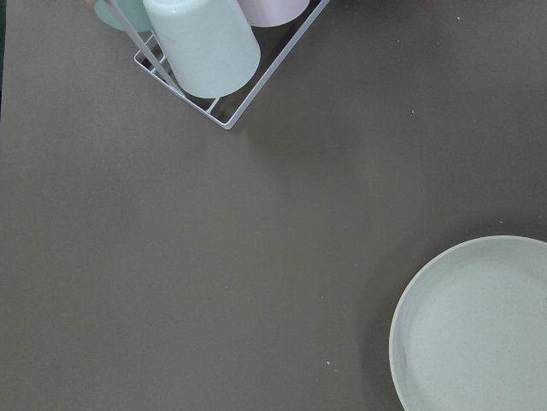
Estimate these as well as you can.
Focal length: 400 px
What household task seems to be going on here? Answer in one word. Dishes
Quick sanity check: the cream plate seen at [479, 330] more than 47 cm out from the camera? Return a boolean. false
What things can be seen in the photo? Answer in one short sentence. There is a pale round plate and a white wire rack holding pastel cups on a grey-brown surface.
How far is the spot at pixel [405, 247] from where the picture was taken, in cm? 38.0 cm
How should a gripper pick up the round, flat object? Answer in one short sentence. Grip it gently by its rim and keep it steady while lifting.
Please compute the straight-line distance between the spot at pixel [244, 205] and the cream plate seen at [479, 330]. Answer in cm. 24.7 cm
